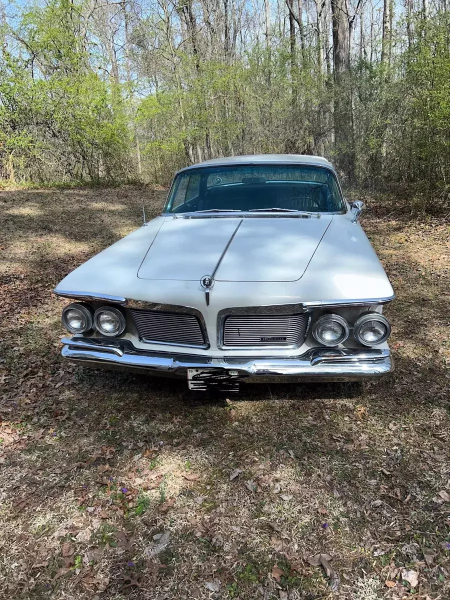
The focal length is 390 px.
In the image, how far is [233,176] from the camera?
3.85 meters

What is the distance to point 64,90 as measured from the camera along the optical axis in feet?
43.3

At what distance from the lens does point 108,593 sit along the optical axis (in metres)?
1.70

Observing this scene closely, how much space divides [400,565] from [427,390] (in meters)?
1.53

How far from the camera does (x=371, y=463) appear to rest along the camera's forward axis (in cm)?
233

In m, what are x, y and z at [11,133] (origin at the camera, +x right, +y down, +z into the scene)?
(-7.03, -5.48, 12.82)

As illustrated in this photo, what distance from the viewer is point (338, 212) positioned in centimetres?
358

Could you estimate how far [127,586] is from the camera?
1.72 m

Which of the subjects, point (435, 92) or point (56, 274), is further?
point (435, 92)

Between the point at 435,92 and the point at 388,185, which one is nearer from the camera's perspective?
the point at 435,92

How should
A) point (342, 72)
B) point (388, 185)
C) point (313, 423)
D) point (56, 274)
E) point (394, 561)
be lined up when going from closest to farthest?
point (394, 561)
point (313, 423)
point (56, 274)
point (388, 185)
point (342, 72)

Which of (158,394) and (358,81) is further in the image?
(358,81)

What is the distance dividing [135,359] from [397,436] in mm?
1776

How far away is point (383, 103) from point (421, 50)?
121 inches

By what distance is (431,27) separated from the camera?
7578mm

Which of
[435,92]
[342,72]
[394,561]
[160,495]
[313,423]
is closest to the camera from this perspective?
[394,561]

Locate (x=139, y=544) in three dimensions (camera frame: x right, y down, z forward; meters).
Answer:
(-0.42, 1.20, 1.91)

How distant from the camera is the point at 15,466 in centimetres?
240

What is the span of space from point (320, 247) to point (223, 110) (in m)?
13.8

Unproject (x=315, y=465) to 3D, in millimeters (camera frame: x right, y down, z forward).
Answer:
(542, 989, 2328)

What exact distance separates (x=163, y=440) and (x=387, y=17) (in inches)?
709

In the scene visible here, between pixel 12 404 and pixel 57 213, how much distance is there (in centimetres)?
716

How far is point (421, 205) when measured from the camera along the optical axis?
8344 mm
